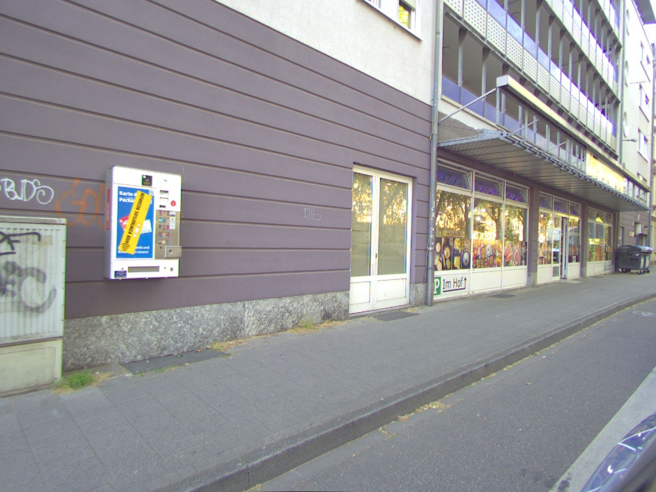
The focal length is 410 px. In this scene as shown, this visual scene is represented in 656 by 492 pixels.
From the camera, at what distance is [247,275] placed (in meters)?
5.12

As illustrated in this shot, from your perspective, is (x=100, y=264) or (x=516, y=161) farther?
(x=516, y=161)

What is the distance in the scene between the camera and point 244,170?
5.06 meters

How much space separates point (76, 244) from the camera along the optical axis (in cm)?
367

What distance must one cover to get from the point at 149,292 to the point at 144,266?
412mm

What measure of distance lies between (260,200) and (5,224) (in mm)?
2769

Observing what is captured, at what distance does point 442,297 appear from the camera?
8.97 metres

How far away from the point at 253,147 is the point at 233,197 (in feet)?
2.27

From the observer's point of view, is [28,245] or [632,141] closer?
[28,245]

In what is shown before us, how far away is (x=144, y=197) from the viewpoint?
12.8 ft

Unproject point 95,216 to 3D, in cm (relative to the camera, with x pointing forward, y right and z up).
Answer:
(380, -225, 27)

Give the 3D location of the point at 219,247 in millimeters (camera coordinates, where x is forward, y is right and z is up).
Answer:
(4802, -1307, -24)

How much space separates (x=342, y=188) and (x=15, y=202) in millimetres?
4237

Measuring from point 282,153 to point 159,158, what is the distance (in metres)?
1.75

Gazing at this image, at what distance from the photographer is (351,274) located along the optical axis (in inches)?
259

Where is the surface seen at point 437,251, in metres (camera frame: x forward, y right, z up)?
(8.85, 2.33, -0.11)

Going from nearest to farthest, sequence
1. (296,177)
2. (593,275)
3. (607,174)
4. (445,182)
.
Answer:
(296,177) → (445,182) → (607,174) → (593,275)

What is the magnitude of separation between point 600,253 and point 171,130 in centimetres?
2117

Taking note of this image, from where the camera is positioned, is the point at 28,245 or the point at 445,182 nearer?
the point at 28,245

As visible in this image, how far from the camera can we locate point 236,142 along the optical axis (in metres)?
4.95

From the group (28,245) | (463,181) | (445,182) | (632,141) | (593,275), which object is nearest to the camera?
(28,245)

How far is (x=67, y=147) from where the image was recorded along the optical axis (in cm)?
359

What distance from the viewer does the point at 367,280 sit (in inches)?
280
